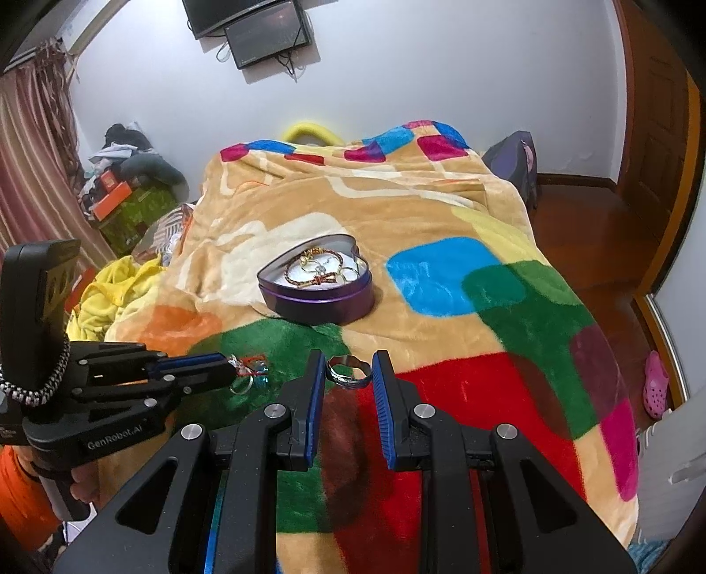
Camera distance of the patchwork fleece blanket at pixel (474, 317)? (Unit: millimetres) 187 mm
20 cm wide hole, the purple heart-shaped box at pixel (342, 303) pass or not yep
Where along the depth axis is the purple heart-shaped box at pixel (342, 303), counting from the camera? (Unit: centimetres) 20.5 cm
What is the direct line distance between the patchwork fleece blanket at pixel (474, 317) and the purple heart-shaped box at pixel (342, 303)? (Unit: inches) 4.0 in
